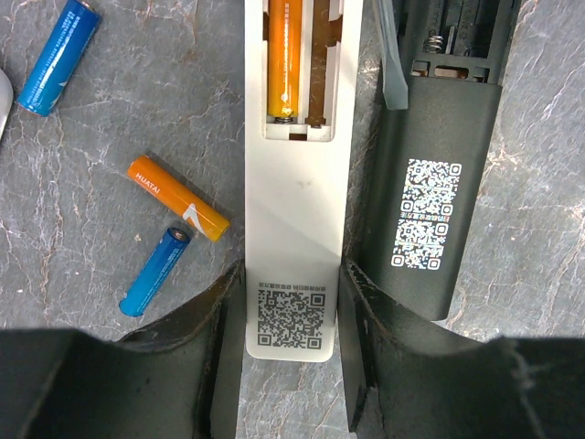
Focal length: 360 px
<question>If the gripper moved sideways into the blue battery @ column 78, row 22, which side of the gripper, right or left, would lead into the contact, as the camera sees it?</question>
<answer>left</answer>
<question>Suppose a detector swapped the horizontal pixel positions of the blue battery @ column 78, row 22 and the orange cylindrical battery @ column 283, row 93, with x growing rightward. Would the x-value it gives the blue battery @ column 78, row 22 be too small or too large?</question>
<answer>too large</answer>
